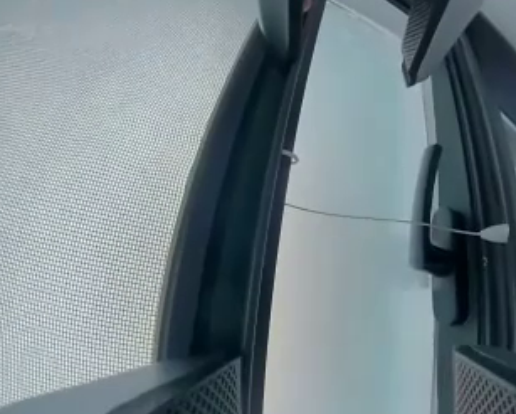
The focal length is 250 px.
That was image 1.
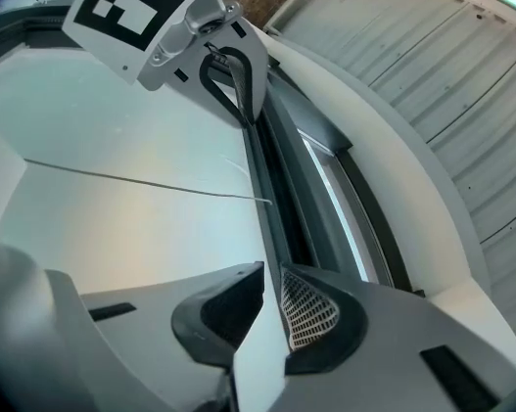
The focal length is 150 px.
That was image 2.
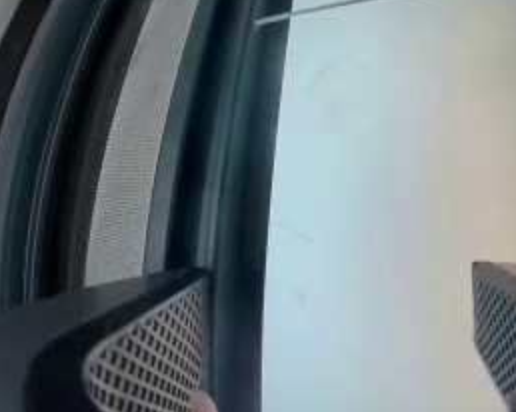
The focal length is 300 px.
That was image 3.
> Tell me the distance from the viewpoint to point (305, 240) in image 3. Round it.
roughly 17cm
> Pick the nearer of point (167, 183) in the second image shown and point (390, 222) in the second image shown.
point (167, 183) in the second image shown
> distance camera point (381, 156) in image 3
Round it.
roughly 15cm
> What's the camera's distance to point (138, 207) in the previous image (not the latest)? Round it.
roughly 14cm
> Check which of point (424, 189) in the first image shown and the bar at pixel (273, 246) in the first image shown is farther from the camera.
point (424, 189) in the first image shown
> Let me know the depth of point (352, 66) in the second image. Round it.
roughly 94cm
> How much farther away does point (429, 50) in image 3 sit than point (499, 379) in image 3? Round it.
roughly 7cm
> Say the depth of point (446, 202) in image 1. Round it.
roughly 23cm
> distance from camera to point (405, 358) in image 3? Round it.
roughly 14cm
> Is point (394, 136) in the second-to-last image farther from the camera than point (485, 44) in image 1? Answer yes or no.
yes
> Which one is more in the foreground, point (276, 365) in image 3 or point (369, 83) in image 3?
point (369, 83) in image 3
